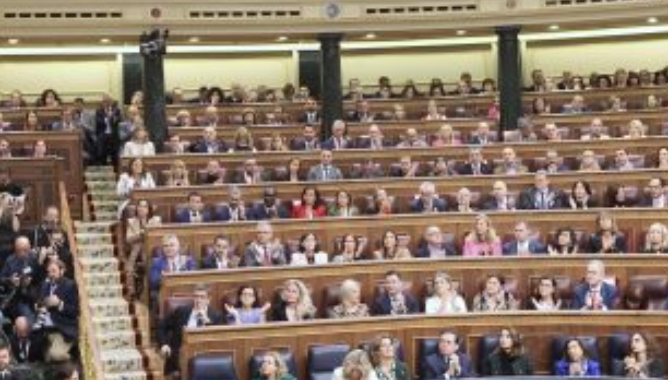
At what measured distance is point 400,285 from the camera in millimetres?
9883

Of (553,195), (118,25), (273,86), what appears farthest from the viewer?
(273,86)

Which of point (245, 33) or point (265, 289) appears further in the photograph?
point (245, 33)

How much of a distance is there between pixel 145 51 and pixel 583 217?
6.81 m

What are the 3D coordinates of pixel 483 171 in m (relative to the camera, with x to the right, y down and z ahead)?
(1.48, -0.19, 13.68)

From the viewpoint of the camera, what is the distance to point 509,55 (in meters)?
17.1

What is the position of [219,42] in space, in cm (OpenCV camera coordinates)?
(-153, -197, 1828)

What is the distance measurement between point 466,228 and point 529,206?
894 mm

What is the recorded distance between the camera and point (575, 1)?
16.9 metres

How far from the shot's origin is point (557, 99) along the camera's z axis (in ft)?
57.1

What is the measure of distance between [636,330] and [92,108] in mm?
9578

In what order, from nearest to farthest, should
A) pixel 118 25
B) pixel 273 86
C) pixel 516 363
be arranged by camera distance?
1. pixel 516 363
2. pixel 118 25
3. pixel 273 86

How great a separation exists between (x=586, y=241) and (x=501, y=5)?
21.8 feet

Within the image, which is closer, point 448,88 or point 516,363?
point 516,363

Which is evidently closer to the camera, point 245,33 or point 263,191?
point 263,191

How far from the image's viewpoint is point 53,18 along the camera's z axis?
16.0m

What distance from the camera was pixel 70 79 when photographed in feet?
62.3

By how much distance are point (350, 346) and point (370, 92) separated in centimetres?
1005

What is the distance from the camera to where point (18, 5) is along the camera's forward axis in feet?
52.1

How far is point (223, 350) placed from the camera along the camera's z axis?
350 inches

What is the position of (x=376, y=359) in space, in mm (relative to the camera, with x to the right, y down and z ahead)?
(268, 1071, 8758)

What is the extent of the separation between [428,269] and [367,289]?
1.57 feet

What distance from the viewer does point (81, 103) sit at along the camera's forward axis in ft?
58.1
